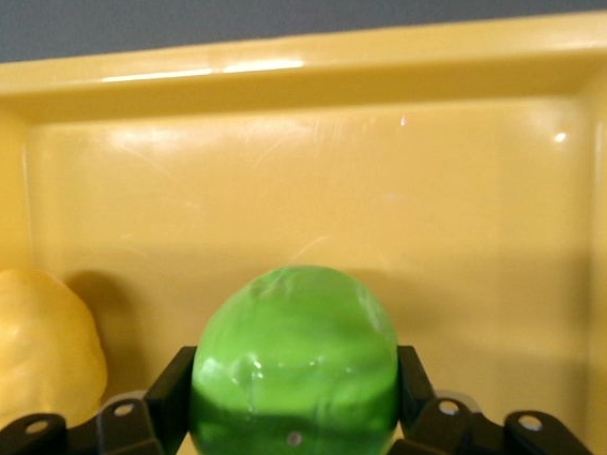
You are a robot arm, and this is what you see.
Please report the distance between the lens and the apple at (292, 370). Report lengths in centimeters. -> It's 13.3 centimeters away.
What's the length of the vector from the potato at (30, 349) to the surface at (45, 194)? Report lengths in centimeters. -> roughly 8.8 centimeters
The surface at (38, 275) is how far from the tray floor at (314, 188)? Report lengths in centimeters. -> About 13.6 centimeters, straight-line.
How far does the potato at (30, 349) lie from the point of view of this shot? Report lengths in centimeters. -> Its depth is about 18.2 centimeters.
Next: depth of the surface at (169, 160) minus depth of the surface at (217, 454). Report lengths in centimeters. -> I'd say 7.8 centimeters.
